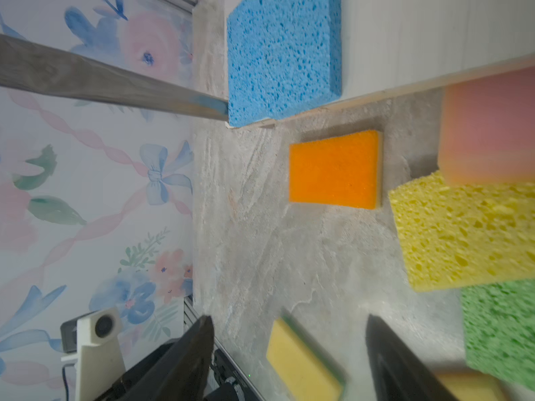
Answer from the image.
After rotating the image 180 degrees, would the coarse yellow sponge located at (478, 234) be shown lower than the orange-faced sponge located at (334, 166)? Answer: No.
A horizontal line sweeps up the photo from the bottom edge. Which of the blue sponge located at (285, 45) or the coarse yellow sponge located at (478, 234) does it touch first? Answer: The coarse yellow sponge.
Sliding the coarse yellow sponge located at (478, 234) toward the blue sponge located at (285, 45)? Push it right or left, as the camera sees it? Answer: Left.
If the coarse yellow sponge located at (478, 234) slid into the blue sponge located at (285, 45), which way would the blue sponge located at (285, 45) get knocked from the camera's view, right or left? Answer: Left.
